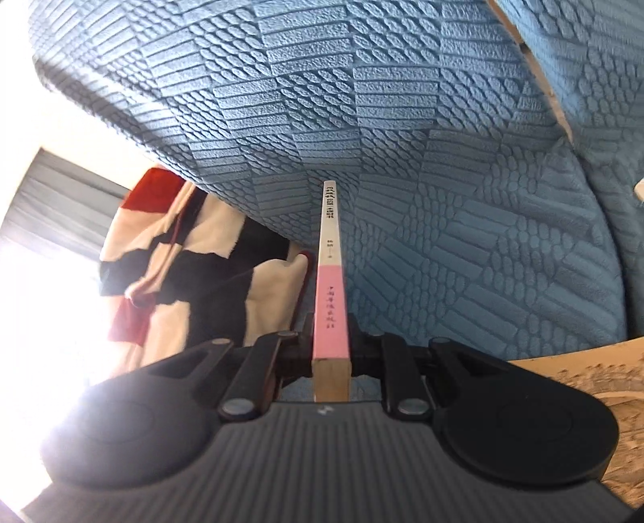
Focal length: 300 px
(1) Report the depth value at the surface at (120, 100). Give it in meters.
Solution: 0.233 m
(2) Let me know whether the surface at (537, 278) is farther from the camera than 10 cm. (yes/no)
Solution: yes
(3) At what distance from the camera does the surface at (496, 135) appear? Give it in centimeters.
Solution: 18.0 cm
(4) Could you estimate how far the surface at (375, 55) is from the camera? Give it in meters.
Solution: 0.159 m
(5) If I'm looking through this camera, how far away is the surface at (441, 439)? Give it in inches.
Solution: 1.8 in
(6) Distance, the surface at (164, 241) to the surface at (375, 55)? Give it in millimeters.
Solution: 384 mm
